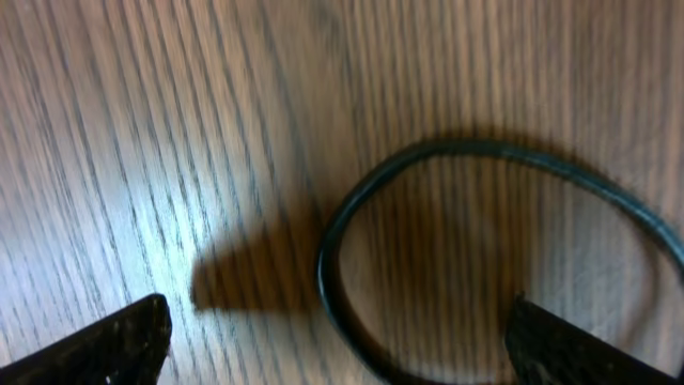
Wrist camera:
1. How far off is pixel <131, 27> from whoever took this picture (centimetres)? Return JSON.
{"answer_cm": 9.3}
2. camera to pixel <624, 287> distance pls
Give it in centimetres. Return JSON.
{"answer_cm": 9.4}
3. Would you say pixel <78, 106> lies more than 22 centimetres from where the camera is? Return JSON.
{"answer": false}
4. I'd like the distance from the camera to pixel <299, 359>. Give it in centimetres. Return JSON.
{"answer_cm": 10.6}
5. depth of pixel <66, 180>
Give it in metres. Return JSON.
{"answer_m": 0.102}
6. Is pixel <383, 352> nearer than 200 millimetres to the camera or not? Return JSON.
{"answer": true}
